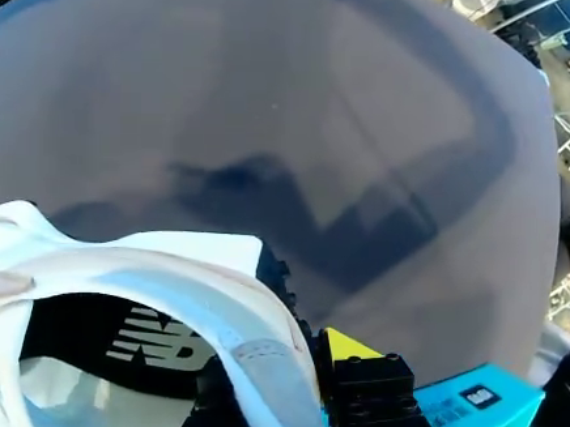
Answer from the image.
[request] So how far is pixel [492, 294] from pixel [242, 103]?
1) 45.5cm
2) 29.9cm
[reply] 1
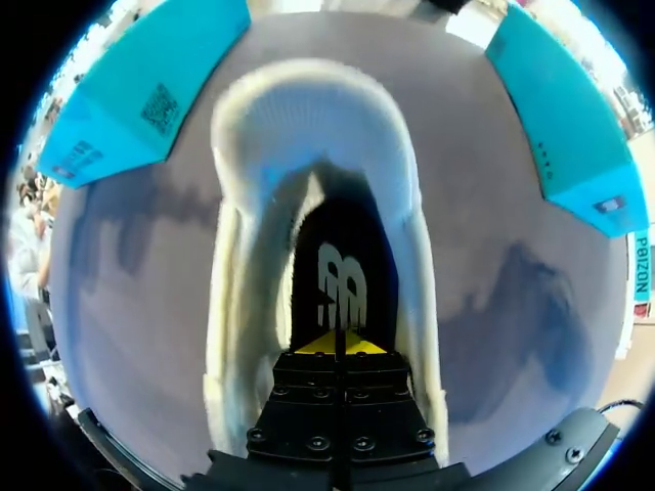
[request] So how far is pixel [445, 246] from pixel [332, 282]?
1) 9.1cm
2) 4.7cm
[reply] 1
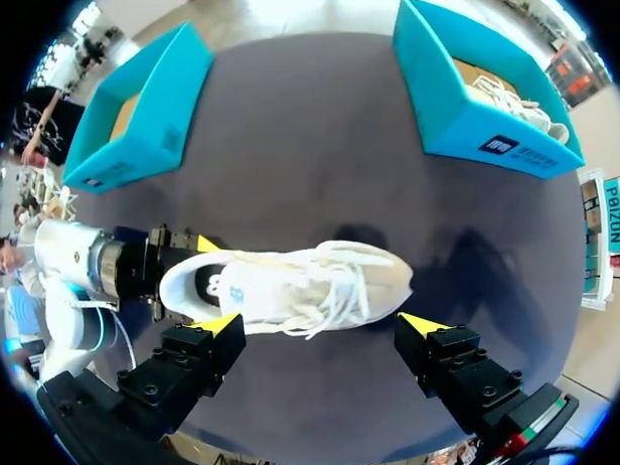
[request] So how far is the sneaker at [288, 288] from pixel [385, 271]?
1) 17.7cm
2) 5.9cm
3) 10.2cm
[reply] 3
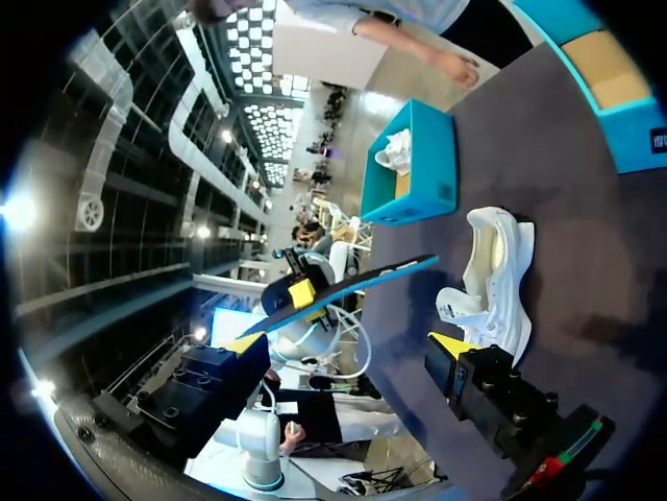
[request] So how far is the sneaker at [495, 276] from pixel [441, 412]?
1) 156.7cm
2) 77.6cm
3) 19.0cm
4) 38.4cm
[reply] 4
